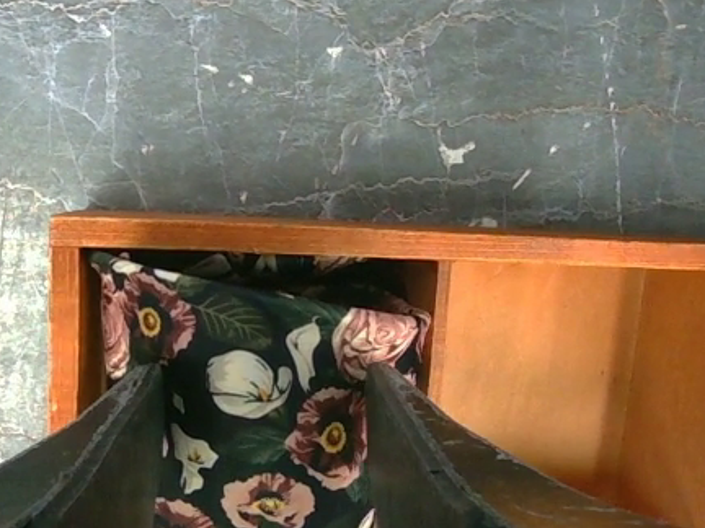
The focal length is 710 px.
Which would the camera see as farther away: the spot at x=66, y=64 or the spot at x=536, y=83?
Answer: spot at x=536, y=83
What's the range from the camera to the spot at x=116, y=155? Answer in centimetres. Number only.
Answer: 19.3
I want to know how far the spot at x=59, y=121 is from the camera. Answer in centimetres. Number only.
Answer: 18.9
